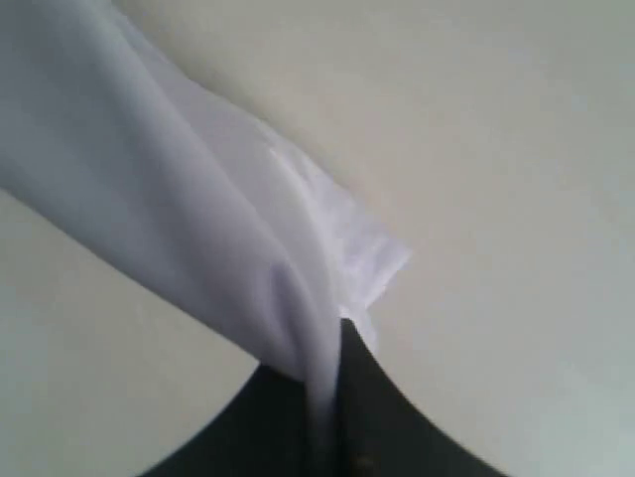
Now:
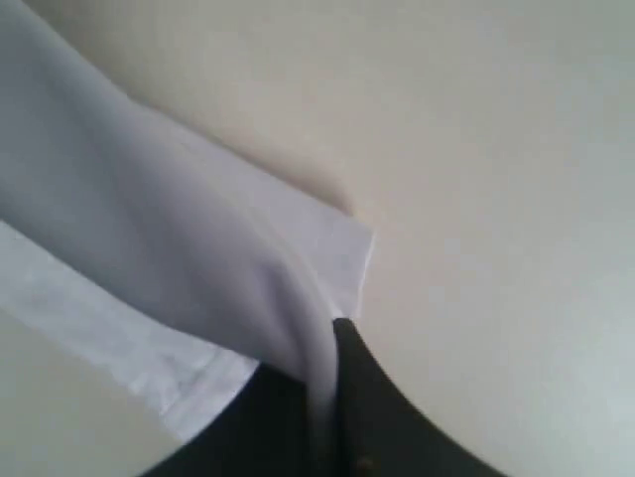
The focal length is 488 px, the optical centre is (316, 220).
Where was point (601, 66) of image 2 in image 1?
[571, 140]
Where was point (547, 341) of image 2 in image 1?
[541, 356]
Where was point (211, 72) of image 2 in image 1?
[298, 121]
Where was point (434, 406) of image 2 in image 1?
[446, 415]
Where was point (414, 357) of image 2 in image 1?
[431, 364]
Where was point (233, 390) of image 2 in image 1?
hidden
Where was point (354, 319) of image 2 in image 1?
[384, 325]
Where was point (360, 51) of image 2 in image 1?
[404, 116]
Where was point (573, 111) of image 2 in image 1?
[553, 170]
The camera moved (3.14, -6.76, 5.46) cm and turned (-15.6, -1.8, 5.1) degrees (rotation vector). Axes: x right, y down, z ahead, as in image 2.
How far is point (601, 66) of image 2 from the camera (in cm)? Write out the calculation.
Same point in image 1: (571, 140)
Lens distortion: small
With the camera's turn undone = (571, 140) rotated by (15.6, 1.8, -5.1) degrees = (601, -36)
Shift in y = -36 − 66 = -102 px
Pixels from centre = -36 − 220 = -256 px
Depth = (focal length × move down − pixels from centre × move ahead) / shift = (488 × (-6.76) − (-256) × 5.46) / (-102) = (-3298.88 − (-1397.76)) / (-102) = -1901.12 / (-102) = 18.6 cm
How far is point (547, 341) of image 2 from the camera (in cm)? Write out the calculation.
Same point in image 1: (541, 356)
Lens distortion: small
With the camera's turn undone = (541, 356) rotated by (15.6, 1.8, -5.1) degrees = (558, 200)
Shift in y = 200 − 341 = -141 px
Pixels from centre = 200 − 220 = -20 px
Depth = (focal length × move down − pixels from centre × move ahead) / shift = (488 × (-6.76) − (-20) × 5.46) / (-141) = (-3298.88 − (-109.2)) / (-141) = -3189.68 / (-141) = 22.6 cm
